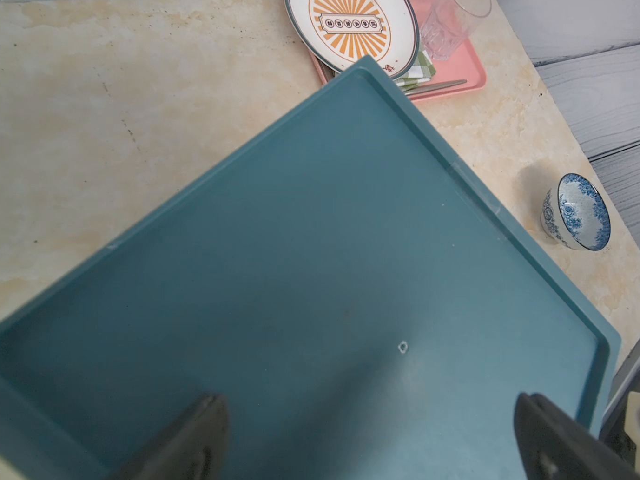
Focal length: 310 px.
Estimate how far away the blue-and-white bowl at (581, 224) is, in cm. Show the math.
True size: about 12.1 cm
Edge pixels: (550, 189), (606, 245)
Size in the image = sqrt((606 - 550)^2 + (245 - 189)^2) = 79 px
Depth = focal length * true size / size in the image = 310 * 12.1 / 79 = 47.5 cm
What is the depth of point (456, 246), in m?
0.150
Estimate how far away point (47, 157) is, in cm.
28.0
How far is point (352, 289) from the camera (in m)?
0.134
